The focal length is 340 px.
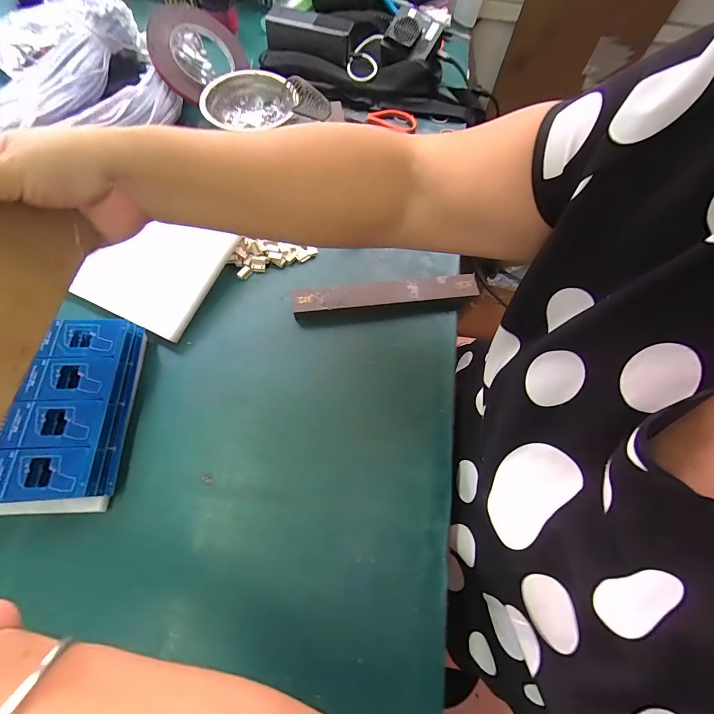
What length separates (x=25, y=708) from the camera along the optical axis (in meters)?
0.141

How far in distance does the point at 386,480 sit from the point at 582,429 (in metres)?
0.166

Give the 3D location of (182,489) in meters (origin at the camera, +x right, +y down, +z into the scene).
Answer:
(-0.157, 0.120, 0.303)

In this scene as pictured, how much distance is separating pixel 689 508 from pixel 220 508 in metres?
0.316

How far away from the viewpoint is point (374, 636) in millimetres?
267

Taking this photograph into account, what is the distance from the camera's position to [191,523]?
293 mm

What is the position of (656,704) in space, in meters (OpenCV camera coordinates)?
(0.129, 0.150, 0.145)

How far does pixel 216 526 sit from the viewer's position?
0.293 meters

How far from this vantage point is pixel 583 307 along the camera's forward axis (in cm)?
22.0

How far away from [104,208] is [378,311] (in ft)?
0.819

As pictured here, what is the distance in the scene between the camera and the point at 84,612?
0.253 meters

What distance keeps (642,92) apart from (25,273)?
0.374 m

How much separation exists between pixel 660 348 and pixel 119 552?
0.408 meters

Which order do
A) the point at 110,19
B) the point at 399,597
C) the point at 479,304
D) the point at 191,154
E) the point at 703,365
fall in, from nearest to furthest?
the point at 703,365
the point at 191,154
the point at 399,597
the point at 479,304
the point at 110,19

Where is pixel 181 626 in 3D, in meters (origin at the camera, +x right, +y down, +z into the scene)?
(-0.139, 0.213, 0.266)

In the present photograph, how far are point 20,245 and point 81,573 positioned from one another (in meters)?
0.250

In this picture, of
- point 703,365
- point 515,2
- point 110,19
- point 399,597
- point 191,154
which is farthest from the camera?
point 515,2

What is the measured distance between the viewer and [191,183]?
23.2cm

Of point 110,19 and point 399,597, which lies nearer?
point 399,597

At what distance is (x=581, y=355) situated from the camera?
0.687 feet

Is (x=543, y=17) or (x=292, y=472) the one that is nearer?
(x=292, y=472)

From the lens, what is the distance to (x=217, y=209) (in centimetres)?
25.0
